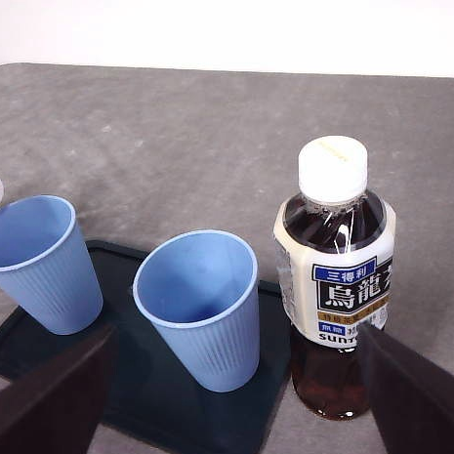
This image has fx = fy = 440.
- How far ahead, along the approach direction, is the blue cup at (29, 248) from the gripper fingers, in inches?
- 9.9 in
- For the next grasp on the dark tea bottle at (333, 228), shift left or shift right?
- right
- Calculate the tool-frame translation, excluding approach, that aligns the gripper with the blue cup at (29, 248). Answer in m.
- 0.181 m left and 0.081 m down
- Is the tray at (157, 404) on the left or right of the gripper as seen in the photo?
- left
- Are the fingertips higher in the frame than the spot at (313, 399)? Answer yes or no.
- yes
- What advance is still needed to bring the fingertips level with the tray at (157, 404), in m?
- 0.164 m
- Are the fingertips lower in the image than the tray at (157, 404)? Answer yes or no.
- no
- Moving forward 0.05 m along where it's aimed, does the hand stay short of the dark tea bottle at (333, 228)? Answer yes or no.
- yes
